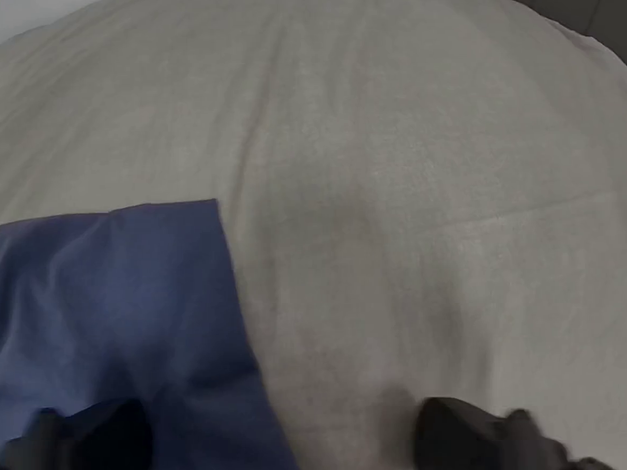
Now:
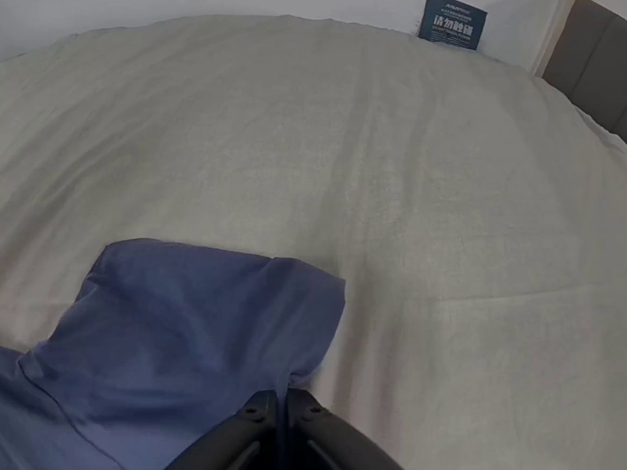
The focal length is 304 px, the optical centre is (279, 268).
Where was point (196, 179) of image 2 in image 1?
[61, 144]
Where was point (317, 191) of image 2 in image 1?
[202, 116]
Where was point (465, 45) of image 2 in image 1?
out of view
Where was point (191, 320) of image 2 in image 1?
[37, 321]
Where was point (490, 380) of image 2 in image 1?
[502, 348]
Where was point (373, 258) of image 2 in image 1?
[282, 185]
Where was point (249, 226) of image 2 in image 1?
[110, 180]
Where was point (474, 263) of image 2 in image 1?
[447, 171]
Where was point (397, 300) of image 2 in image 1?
[325, 240]
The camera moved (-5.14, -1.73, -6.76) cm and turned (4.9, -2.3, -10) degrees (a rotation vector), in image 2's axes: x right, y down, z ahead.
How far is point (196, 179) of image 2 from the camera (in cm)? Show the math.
In image 1: (61, 144)
Lens distortion: too large to triangulate
Depth by eye ≈ 23.2 cm
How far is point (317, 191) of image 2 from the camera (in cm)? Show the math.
In image 1: (202, 116)
Lens distortion: too large to triangulate
Depth by eye ≈ 22.7 cm
